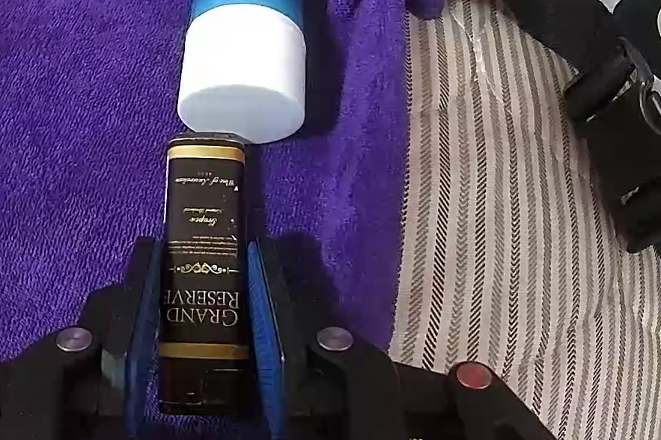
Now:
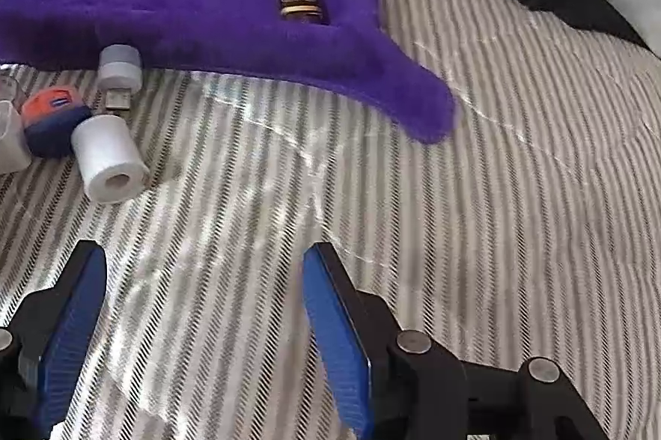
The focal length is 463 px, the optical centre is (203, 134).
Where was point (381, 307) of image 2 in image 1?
on the gripper
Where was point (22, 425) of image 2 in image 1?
on the gripper
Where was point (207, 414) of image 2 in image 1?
out of view
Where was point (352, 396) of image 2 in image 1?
on the gripper
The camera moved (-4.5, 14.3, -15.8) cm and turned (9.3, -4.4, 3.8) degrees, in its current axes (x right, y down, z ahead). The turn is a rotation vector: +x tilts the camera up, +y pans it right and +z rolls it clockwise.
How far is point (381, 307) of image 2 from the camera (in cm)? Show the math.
In image 1: it moves with the camera, so can't triangulate
Estimated depth ≈ 8.7 cm
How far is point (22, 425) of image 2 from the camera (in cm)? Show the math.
In image 1: it moves with the camera, so can't triangulate
Estimated depth ≈ 6.1 cm
